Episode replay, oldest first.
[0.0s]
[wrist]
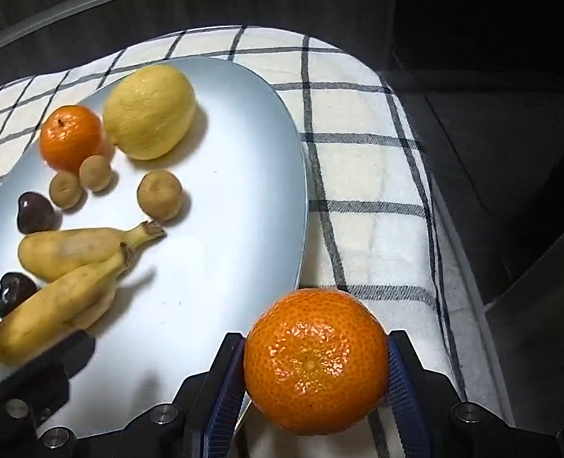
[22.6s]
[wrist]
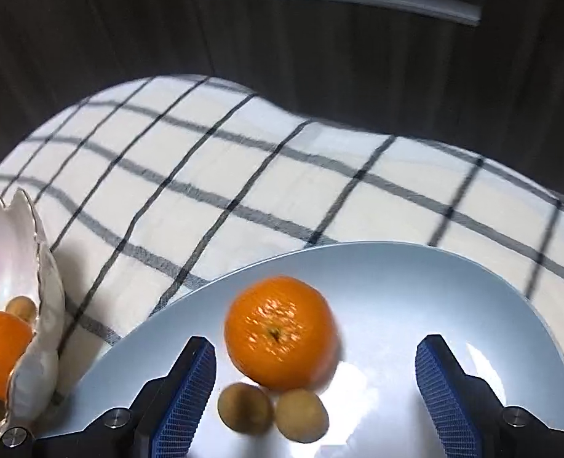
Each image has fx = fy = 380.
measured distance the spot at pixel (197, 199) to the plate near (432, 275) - 16 centimeters.
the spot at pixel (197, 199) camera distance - 25 centimeters.
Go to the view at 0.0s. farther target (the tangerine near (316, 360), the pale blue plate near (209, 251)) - The pale blue plate.
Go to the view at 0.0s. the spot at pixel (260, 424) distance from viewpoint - 15 centimeters.
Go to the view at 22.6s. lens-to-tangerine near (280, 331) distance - 14 centimeters.
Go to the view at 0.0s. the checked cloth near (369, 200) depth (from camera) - 21 centimeters.
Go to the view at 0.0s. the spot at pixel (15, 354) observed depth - 15 centimeters.
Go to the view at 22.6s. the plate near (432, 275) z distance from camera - 17 centimeters.
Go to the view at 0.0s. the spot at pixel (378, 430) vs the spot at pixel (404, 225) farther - The spot at pixel (404, 225).
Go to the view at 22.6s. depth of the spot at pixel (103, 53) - 96 centimeters.
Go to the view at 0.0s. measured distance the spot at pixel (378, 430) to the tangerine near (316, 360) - 8 centimeters.
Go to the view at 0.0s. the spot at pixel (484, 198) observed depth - 51 centimeters.
